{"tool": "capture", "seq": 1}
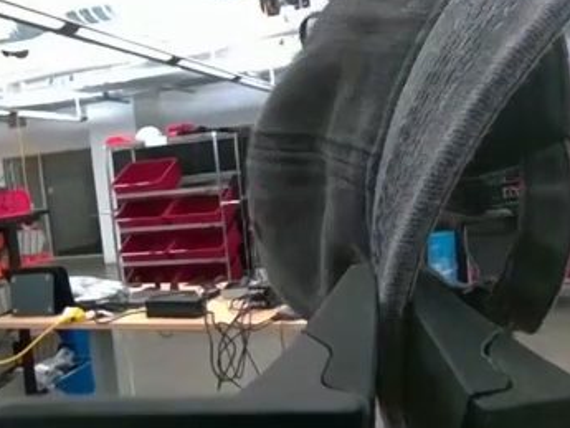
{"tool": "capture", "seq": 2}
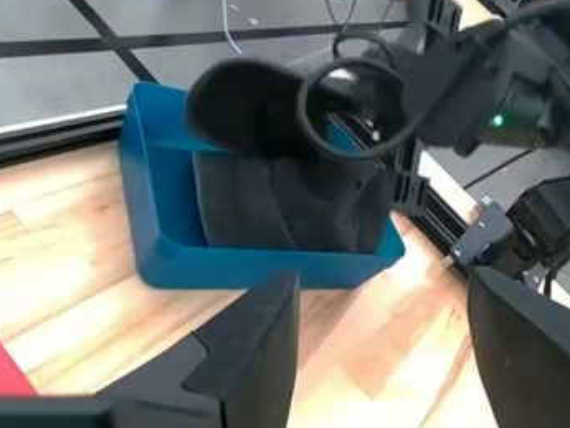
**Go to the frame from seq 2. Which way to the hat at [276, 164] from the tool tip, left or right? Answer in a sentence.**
I'm going with left.

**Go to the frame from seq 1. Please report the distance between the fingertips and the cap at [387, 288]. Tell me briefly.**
Around 1.8 cm, I'd say.

